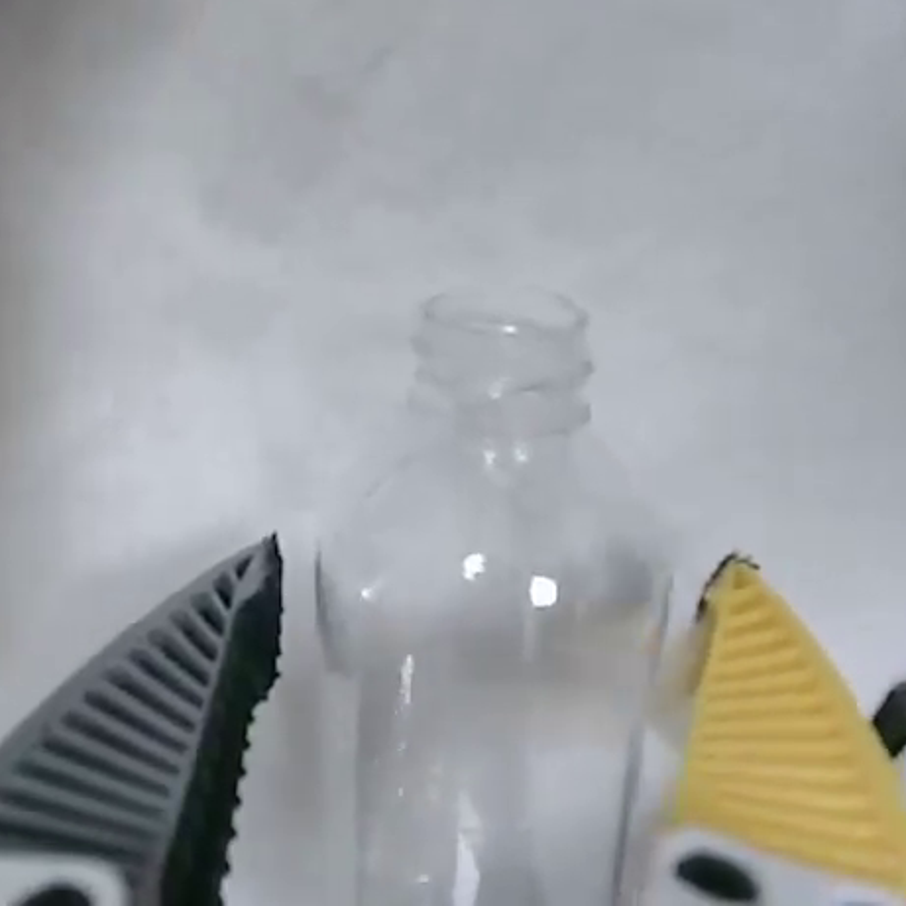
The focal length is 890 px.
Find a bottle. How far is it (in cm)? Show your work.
Position in the image: (492, 576)
Endpoints: (319, 597), (667, 597)
Apparent size = 667 − 319 = 348 px
Real size ≈ 5.0 cm
Distance = focal length × real size ÷ apparent size = 890 × 5.0 ÷ 348 = 12.8 cm
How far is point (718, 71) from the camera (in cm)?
10.3
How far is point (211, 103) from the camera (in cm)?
10.5
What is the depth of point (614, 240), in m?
0.111
